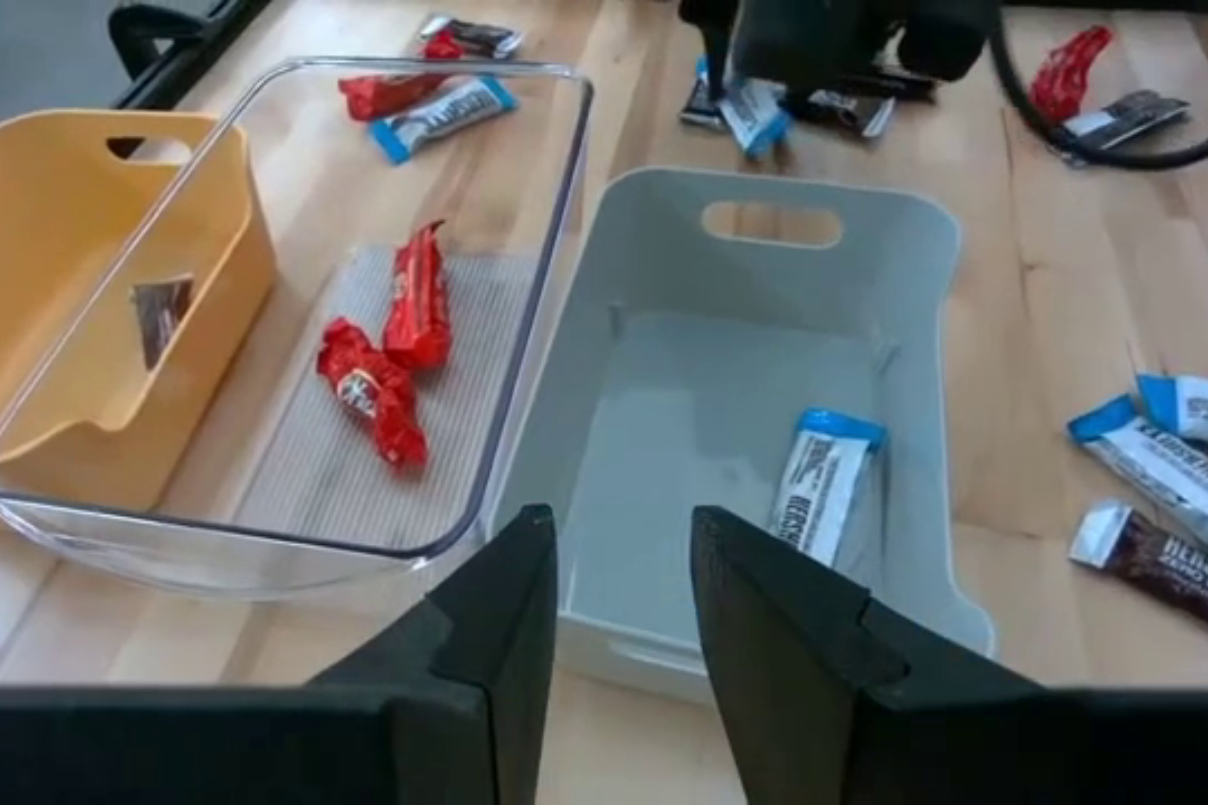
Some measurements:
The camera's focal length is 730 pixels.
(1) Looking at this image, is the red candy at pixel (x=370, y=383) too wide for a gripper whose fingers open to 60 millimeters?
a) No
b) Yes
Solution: a) No
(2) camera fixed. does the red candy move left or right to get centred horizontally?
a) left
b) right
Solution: b) right
